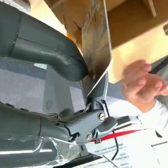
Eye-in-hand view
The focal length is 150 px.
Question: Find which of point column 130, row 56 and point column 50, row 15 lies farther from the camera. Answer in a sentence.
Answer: Of point column 130, row 56 and point column 50, row 15, the more distant from the viewpoint is point column 130, row 56.

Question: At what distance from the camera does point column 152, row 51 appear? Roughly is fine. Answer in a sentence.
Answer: The estimated depth of point column 152, row 51 from the camera is 52 cm.

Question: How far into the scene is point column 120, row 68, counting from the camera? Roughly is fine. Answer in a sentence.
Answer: From where the picture was taken, point column 120, row 68 is about 57 cm away.

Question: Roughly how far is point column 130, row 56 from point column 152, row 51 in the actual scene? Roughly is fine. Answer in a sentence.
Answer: Going straight from point column 130, row 56 to point column 152, row 51 covers 8 cm.

